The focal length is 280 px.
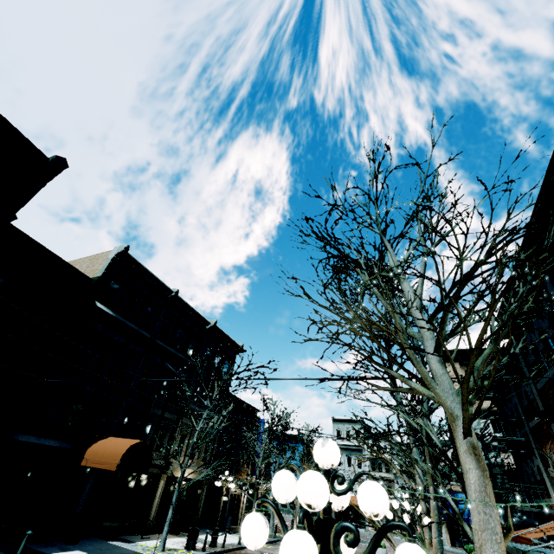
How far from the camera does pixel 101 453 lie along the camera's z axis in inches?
503

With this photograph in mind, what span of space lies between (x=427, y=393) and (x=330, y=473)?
7.85 ft

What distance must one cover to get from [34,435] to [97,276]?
25.8 ft

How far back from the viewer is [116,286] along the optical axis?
17688mm

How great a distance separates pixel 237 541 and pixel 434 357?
74.9 ft

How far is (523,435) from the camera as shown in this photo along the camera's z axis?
42.6 feet

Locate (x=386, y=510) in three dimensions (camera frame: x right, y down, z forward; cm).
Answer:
(85, 181, 215)

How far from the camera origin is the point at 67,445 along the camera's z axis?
13.6 metres

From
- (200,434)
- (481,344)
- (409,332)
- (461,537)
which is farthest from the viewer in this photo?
(461,537)

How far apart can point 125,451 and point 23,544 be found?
12.6ft

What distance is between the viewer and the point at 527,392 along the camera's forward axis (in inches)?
472

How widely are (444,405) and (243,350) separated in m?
26.1

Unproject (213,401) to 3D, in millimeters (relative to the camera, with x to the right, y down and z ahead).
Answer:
(-3869, 7553, 16844)

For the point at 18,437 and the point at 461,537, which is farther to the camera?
the point at 461,537

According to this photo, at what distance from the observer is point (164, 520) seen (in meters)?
18.0

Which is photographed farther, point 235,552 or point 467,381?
point 235,552

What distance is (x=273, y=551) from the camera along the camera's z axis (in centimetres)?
1820

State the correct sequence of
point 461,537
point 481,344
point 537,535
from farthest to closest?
1. point 461,537
2. point 537,535
3. point 481,344

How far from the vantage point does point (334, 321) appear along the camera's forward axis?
205 inches

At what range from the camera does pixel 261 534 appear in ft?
7.66

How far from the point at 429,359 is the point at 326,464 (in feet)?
8.67

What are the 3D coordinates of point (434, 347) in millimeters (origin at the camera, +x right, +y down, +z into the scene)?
(2411, 1082, 4250)
